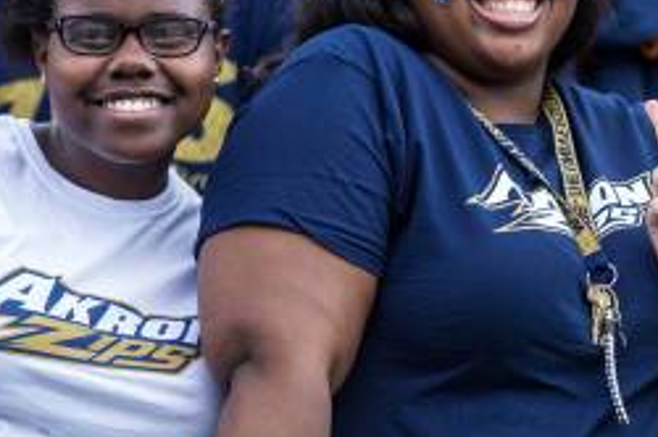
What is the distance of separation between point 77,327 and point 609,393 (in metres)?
0.75

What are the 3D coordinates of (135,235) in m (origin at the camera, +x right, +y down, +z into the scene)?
(-0.28, 0.02, 6.91)

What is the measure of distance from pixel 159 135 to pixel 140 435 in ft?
1.86

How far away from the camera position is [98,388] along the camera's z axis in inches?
259

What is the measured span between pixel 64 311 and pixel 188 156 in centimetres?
162

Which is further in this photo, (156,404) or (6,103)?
(6,103)

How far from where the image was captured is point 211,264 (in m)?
6.39

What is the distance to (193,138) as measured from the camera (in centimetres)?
826

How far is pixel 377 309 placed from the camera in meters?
6.45

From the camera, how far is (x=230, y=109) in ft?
27.2

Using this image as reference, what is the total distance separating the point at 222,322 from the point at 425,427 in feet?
1.04

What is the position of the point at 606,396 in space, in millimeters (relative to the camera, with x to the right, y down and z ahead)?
(384, 246, 6530)

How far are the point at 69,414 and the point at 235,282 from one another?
39 centimetres

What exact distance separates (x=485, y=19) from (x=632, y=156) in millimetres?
359

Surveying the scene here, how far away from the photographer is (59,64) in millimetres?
7044

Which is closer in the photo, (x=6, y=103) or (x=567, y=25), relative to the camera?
(x=567, y=25)

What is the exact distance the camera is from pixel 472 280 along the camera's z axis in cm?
640

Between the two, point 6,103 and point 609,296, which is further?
point 6,103

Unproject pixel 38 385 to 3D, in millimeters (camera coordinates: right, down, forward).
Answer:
(-401, 231, 6538)

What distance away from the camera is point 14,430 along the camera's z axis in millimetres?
6559

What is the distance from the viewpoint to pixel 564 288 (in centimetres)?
651
